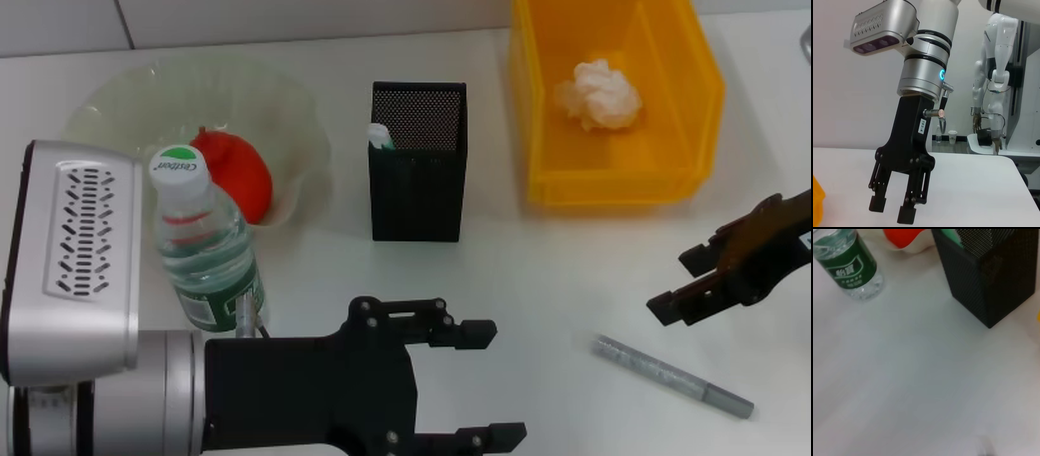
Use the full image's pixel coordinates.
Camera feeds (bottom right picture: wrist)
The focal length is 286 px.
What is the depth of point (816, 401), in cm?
33.1
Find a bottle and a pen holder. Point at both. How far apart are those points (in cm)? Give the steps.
Bottle: pixel (845, 265), depth ≈ 33.2 cm
Pen holder: pixel (994, 276), depth ≈ 26.1 cm
Gap in the image plane ≈ 16.2 cm
Depth gap = 33.2 - 26.1 = 7.1 cm
Straight-line distance = √(gap in the image plane² + depth gap²) = √(16.2² + 7.1²) = 17.7 cm
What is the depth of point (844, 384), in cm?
33.4
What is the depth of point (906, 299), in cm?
37.5
